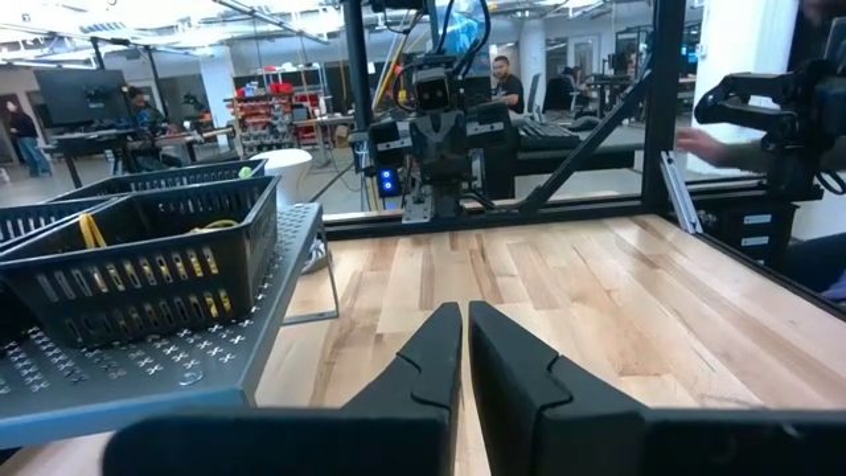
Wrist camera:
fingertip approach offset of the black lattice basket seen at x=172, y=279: 9.7 cm.
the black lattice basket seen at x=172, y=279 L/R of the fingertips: Left.
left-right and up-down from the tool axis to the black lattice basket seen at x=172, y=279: Left 13.8 cm, then down 3.5 cm.
